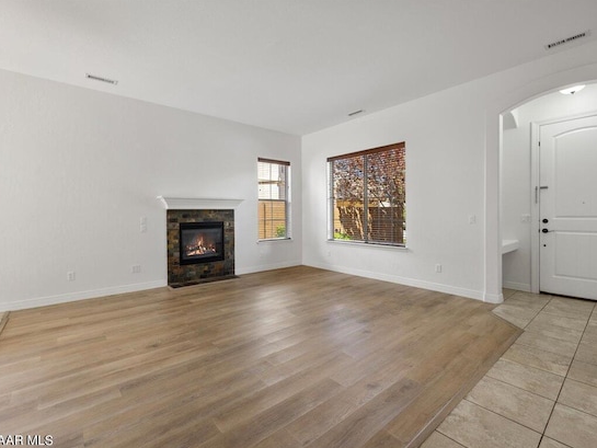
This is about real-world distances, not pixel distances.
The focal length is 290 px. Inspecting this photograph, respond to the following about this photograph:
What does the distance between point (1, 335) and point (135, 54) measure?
3320mm

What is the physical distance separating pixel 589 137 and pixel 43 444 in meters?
6.31

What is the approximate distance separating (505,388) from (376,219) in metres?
3.68

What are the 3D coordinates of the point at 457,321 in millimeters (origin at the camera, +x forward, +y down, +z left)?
(3278, 1097, -1781)

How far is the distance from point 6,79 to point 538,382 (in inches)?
251

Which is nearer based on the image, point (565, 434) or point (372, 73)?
point (565, 434)

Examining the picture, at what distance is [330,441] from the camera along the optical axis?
5.08ft

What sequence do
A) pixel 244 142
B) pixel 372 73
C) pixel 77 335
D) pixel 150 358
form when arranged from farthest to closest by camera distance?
pixel 244 142, pixel 372 73, pixel 77 335, pixel 150 358

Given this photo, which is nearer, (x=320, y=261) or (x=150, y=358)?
(x=150, y=358)

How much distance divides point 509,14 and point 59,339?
209 inches

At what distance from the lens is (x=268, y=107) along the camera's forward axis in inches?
198

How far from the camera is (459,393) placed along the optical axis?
6.48 ft

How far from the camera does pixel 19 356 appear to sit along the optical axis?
8.20 feet

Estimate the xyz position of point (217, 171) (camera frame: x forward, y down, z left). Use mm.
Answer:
(5566, -1003, 1556)

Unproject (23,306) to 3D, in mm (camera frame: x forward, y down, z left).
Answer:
(3752, 1080, 3607)

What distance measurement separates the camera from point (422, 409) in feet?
5.97

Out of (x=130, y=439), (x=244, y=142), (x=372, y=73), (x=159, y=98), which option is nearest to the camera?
(x=130, y=439)

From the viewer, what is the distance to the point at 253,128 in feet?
20.0

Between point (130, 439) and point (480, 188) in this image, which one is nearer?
point (130, 439)

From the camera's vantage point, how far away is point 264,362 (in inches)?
94.3

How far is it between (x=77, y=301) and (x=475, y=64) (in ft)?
20.2

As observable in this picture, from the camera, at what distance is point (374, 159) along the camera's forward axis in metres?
5.53

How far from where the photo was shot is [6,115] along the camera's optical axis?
12.0ft
